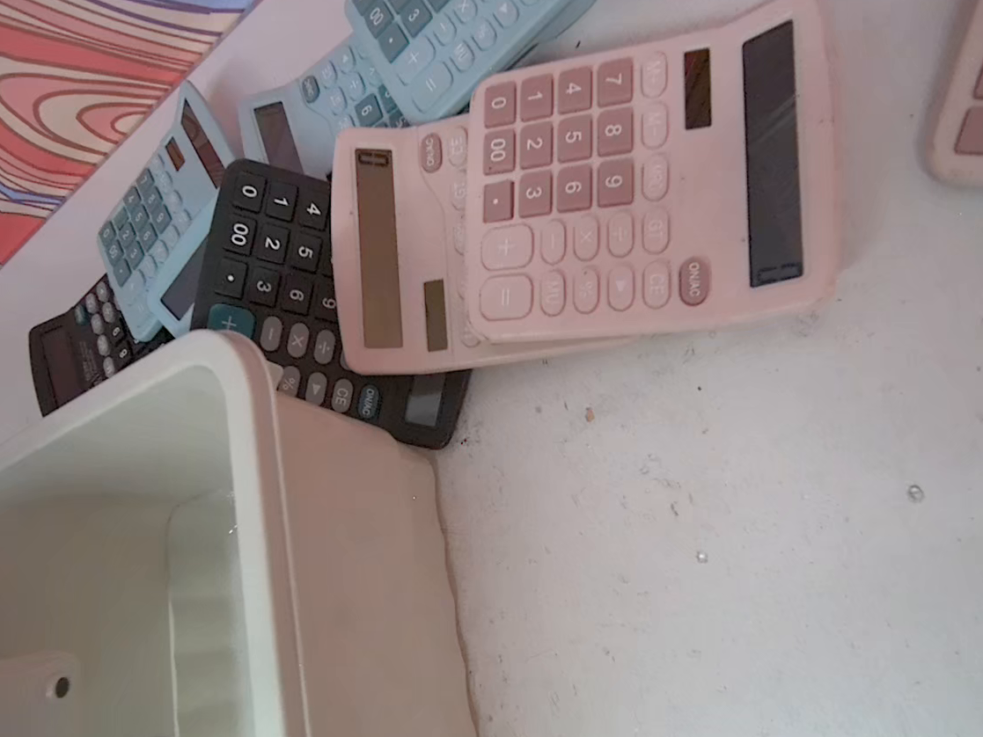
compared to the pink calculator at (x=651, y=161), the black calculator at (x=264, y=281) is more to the left in this shot.
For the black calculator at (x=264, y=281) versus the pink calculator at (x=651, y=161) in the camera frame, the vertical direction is down.
